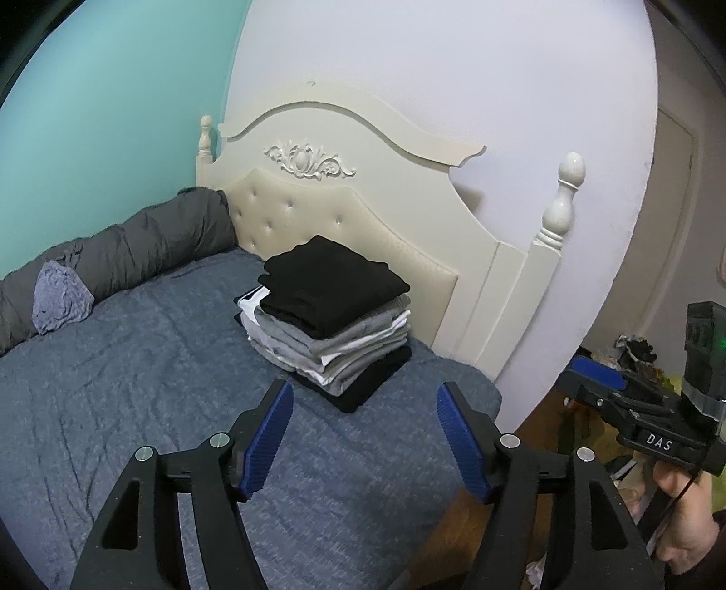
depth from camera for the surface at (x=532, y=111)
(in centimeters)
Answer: 42.6 centimetres
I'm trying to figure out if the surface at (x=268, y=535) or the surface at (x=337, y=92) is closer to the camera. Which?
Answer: the surface at (x=268, y=535)
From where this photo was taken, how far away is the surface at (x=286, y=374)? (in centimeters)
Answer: 59.1 centimetres
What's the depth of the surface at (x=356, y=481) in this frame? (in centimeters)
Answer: 40.5 centimetres
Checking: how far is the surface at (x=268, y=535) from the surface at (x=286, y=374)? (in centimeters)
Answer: 35.5 centimetres
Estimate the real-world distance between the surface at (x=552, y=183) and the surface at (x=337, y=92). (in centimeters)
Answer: 57.5 centimetres
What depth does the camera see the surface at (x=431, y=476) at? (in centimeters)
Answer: 42.2 centimetres
